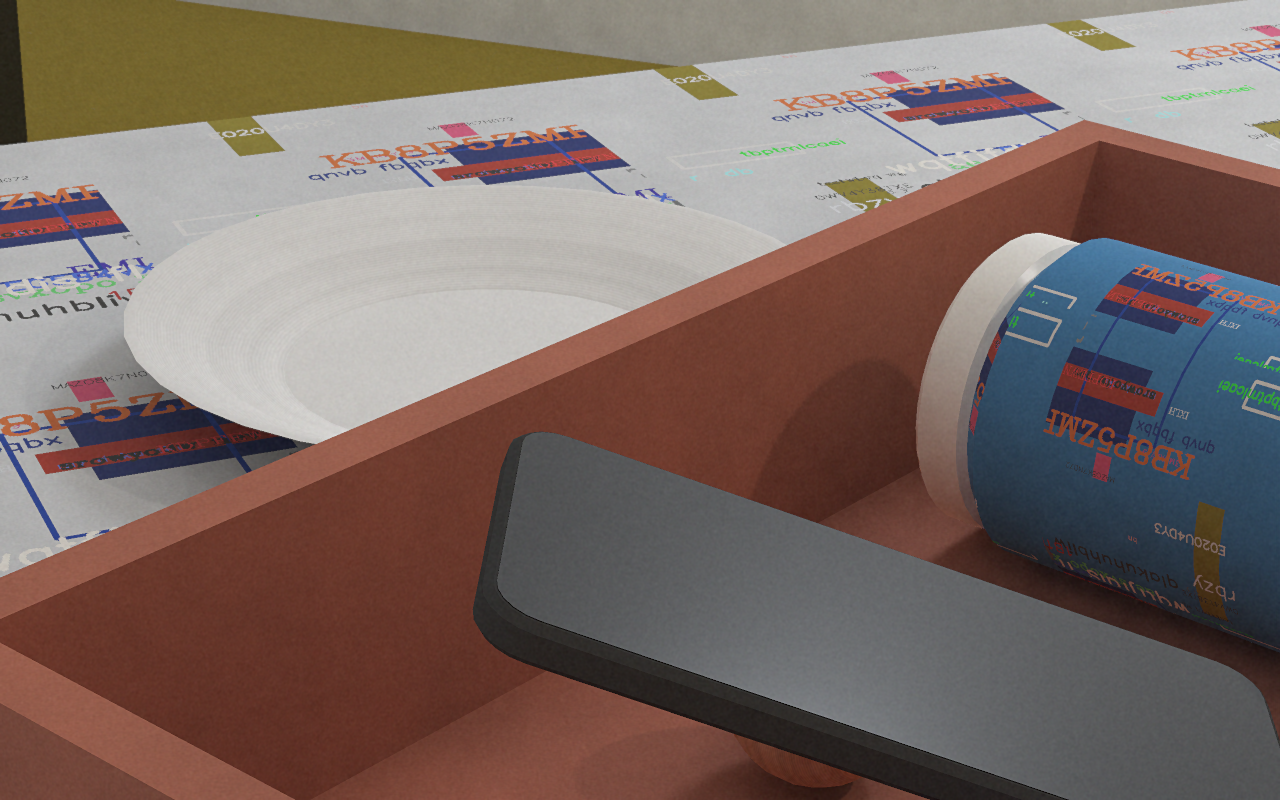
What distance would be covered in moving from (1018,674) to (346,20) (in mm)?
3465

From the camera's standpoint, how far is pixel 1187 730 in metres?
0.490

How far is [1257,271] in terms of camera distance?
2.377 feet

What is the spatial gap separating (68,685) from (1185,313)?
10.86 inches

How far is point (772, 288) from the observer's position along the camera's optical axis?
64.4 cm

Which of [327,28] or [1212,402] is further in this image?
[327,28]

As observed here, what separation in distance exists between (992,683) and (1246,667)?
6.53 inches

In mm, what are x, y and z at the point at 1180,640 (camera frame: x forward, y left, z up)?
(636, -126, -56)

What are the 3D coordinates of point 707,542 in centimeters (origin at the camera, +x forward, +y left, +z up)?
(48.8, -1.2, -2.6)

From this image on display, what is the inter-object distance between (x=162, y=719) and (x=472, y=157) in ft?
1.480

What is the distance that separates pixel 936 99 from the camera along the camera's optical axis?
1.022 metres

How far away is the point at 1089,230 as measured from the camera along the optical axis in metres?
0.755

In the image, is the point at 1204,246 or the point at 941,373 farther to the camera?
the point at 1204,246

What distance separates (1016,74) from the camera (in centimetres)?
105.3

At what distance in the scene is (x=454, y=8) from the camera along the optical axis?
3796mm

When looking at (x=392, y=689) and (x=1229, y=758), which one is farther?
(x=392, y=689)

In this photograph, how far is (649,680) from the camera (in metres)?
0.444
